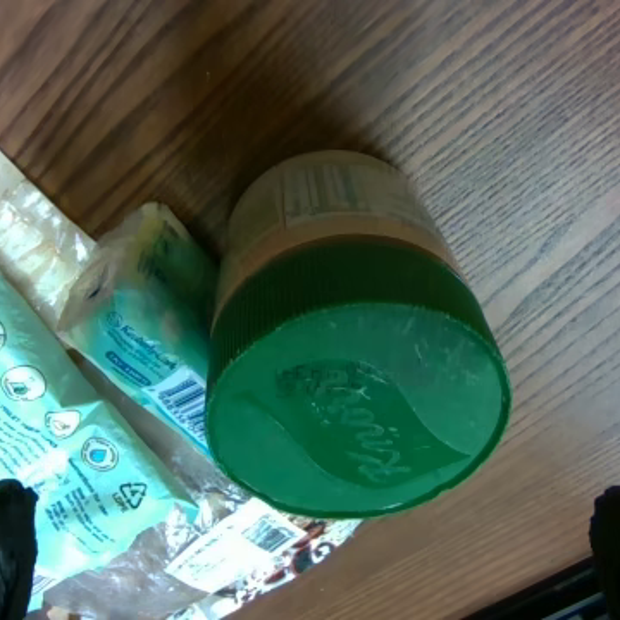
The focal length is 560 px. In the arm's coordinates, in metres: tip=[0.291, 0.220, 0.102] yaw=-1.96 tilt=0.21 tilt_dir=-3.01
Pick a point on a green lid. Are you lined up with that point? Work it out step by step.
Green lid: pixel (359, 388)
Where the gripper would land: (312, 405)
Gap right in the picture ≈ 0.009 m
Gap up in the picture ≈ 0.004 m
Picture right, in the arm's axes = (cos(yaw), sin(yaw)) = (cos(-1.96), sin(-1.96)) = (-0.379, -0.925)
Picture up, in the arm's axes = (-sin(yaw), cos(yaw)) = (0.925, -0.379)
Move = gap right * picture right + gap up * picture up = 0.009 * (-0.379, -0.925) + 0.004 * (0.925, -0.379) = (0.000, -0.010) m
New position = tip + move = (0.291, 0.220) + (0.000, -0.010) = (0.291, 0.210) m
Length of the move = sqrt(0.000^2 + (-0.010)^2) = 0.010 m
Lined up (within 0.02 m)? 0.010 < 0.02, so yes
